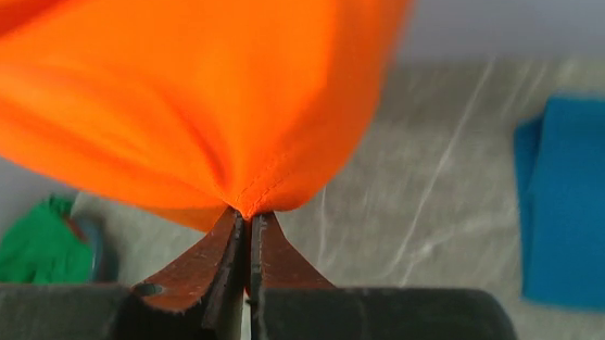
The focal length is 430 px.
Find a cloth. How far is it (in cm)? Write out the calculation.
Location: (559, 146)
Edges: (559, 97), (559, 304)
Span in the image = 304 - 97 = 207 px
Physical span ~ 23.4 cm
Depth = focal length * physical span / span in the image = 430 * 23.4 / 207 = 48.6 cm
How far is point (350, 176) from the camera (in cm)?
62.5
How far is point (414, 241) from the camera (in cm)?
54.3
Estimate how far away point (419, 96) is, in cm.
61.9
